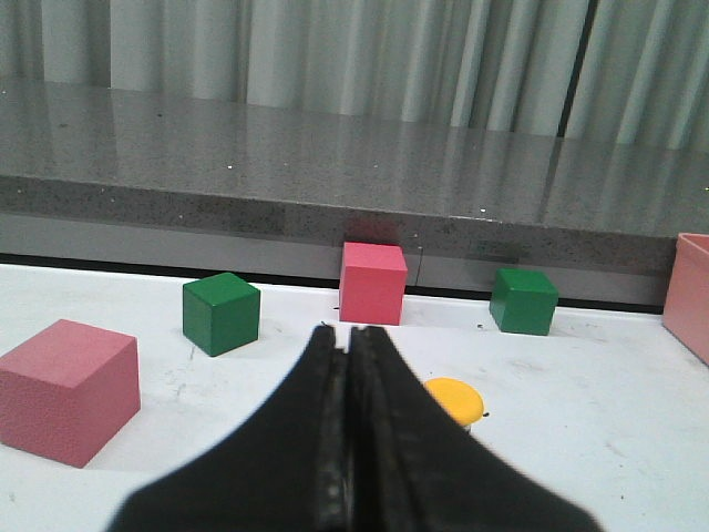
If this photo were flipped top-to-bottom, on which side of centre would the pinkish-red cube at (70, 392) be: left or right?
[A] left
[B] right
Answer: [A]
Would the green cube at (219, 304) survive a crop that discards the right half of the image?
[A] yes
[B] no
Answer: [A]
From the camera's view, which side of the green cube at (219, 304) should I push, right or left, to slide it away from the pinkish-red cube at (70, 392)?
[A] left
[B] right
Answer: [A]
